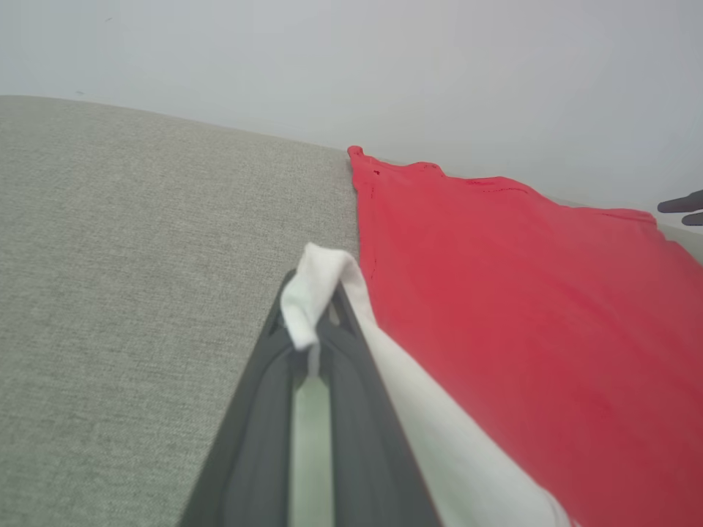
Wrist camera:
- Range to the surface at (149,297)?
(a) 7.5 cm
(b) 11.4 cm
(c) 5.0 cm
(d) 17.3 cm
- d
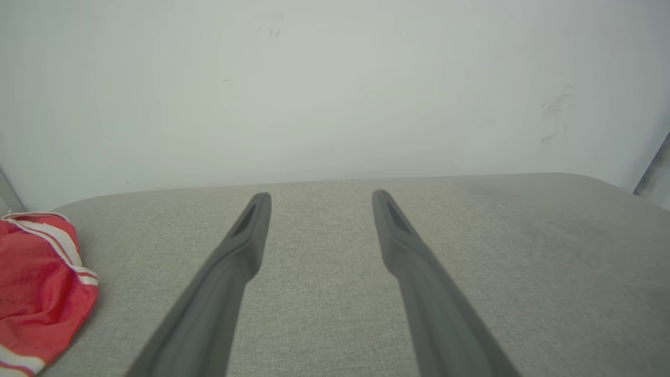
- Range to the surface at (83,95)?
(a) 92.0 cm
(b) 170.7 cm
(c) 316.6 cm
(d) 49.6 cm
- d
